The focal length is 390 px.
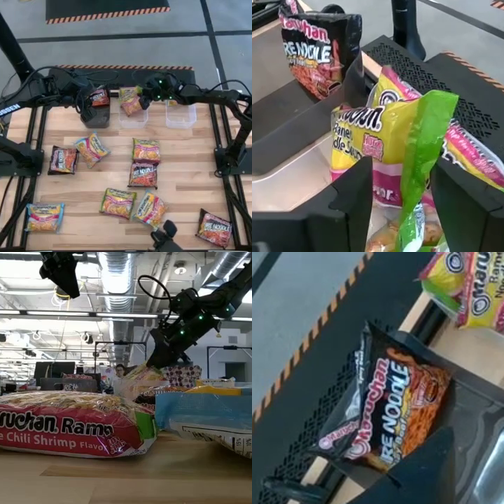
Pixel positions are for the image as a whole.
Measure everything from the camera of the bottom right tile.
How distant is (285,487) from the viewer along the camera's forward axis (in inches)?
17.10

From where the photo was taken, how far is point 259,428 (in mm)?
1548

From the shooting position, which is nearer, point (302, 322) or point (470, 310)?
point (470, 310)

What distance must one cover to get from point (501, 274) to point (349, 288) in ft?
4.176

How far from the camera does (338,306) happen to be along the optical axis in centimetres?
156.2

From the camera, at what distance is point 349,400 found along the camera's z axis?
357 millimetres

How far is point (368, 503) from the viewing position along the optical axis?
6.6 centimetres

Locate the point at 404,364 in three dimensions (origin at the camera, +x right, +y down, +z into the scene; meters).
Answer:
(0.026, -0.012, 0.366)

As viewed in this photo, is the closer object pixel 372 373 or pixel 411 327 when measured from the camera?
pixel 372 373

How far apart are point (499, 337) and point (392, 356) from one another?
0.411 feet

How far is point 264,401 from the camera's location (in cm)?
158.4

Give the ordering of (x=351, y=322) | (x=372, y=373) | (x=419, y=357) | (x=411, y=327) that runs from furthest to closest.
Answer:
(x=351, y=322)
(x=411, y=327)
(x=419, y=357)
(x=372, y=373)

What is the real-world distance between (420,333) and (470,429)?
122mm

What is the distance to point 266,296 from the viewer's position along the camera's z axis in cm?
175.7

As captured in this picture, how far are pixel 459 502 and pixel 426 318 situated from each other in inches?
8.00

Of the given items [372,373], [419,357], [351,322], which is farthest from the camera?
[351,322]

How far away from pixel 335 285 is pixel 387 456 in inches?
53.02

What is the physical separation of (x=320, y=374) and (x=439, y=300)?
116.2 centimetres

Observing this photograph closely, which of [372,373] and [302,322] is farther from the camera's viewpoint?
[302,322]

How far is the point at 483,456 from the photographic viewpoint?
0.381 meters

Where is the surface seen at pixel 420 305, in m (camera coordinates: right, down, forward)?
(0.051, -0.085, 0.449)

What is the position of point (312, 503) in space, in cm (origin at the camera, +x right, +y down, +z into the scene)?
(-6.7, 13.2, 43.0)

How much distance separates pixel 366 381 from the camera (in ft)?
1.108
